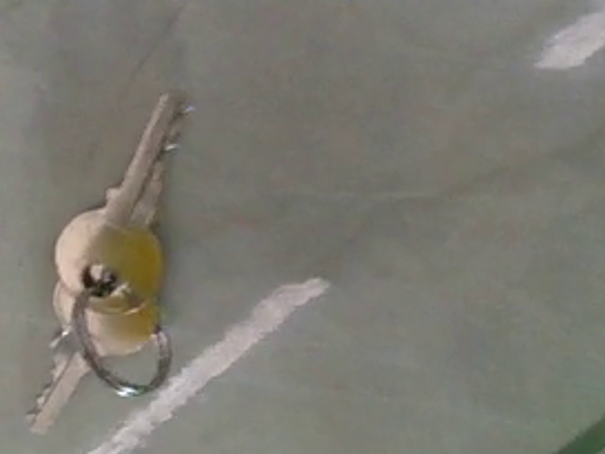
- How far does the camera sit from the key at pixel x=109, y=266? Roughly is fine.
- Along the camera's viewing axis, the key at pixel x=109, y=266 is 11 cm out.
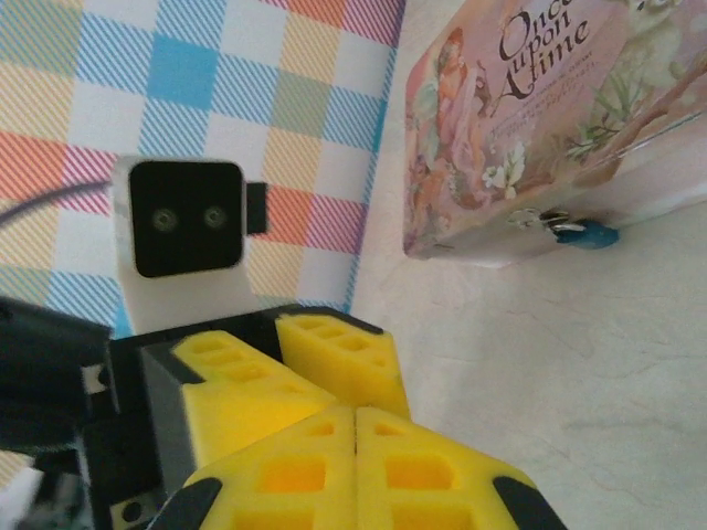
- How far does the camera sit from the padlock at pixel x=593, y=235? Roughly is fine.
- Along the camera's viewing axis, the padlock at pixel x=593, y=235 is 25 cm out.
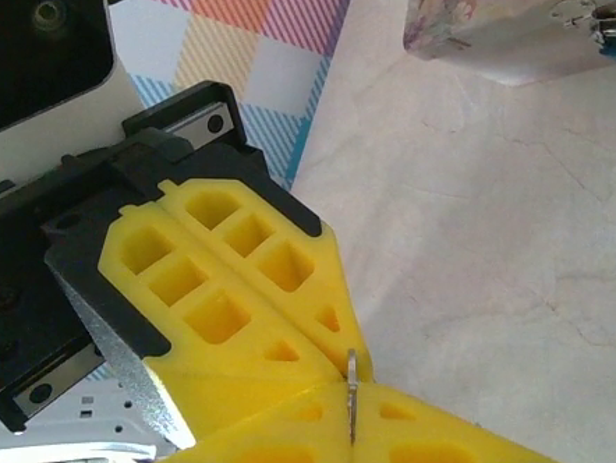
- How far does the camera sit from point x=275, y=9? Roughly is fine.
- Along the camera's viewing axis, point x=275, y=9 is 67 cm out.
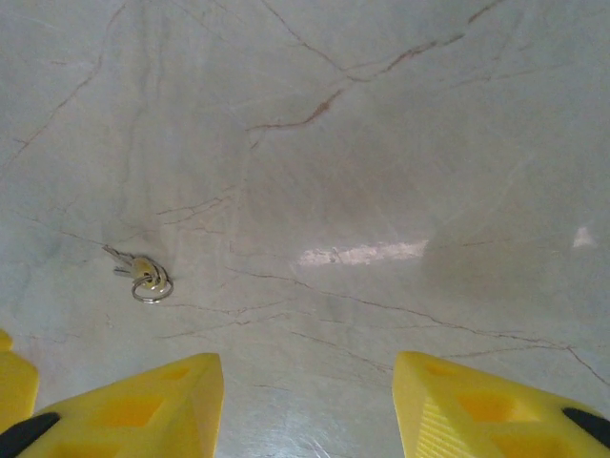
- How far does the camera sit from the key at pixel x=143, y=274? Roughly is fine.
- Along the camera's viewing axis, the key at pixel x=143, y=274 is 16 cm out.
